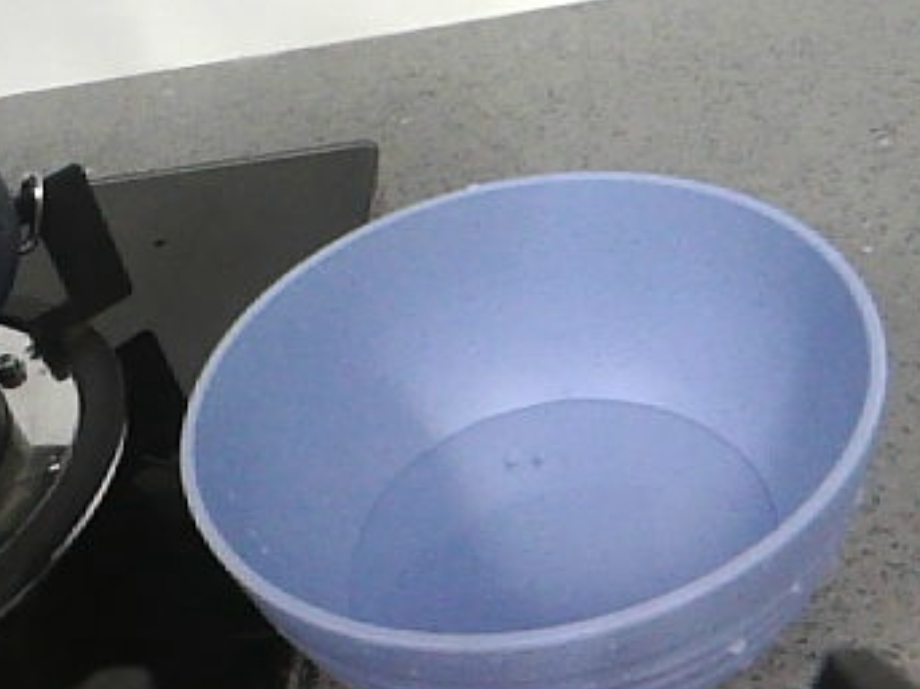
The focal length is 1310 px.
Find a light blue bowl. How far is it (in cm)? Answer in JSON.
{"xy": [524, 457], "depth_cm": 34.5}
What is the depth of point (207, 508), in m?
0.265
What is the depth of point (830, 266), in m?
0.287
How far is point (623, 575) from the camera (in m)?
0.310
